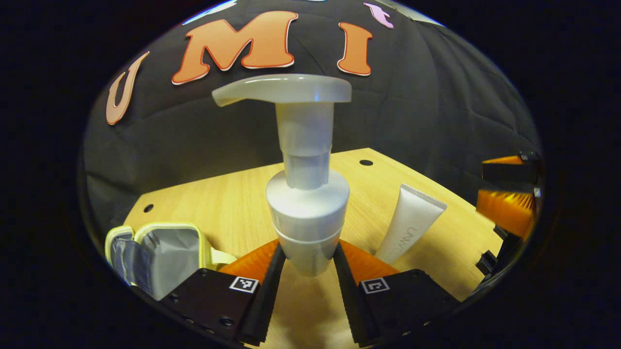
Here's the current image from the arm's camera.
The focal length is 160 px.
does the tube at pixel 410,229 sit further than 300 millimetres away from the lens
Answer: no
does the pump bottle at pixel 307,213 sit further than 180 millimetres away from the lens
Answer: no
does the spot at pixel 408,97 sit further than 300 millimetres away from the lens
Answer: yes
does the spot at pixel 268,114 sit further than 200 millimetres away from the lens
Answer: yes
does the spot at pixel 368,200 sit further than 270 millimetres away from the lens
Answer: yes
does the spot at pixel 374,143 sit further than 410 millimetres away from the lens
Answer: yes
